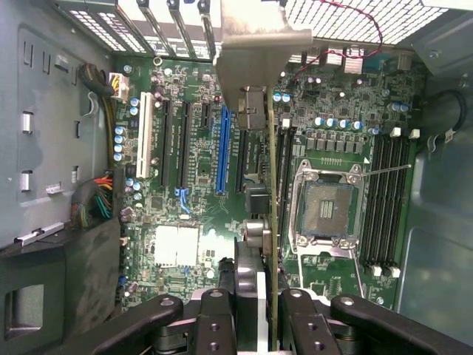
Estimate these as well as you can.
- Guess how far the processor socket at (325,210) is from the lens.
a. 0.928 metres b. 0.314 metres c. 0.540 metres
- b
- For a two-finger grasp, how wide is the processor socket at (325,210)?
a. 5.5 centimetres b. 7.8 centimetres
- b
